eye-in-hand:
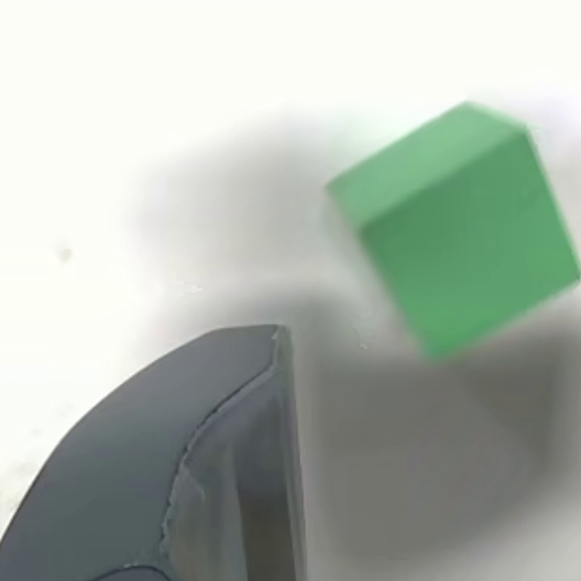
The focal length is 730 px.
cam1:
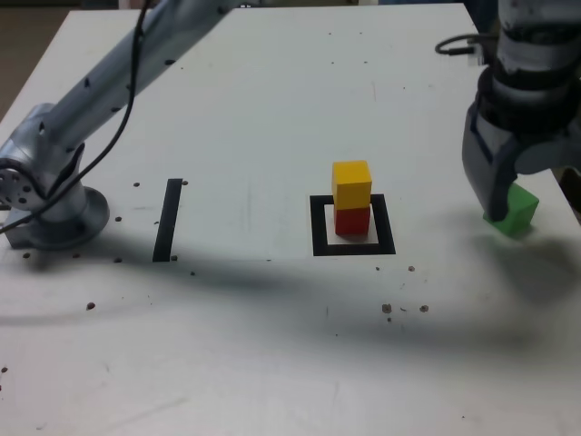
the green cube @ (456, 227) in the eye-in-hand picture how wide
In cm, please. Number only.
4.0

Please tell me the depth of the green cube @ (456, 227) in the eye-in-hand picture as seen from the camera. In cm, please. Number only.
15.5

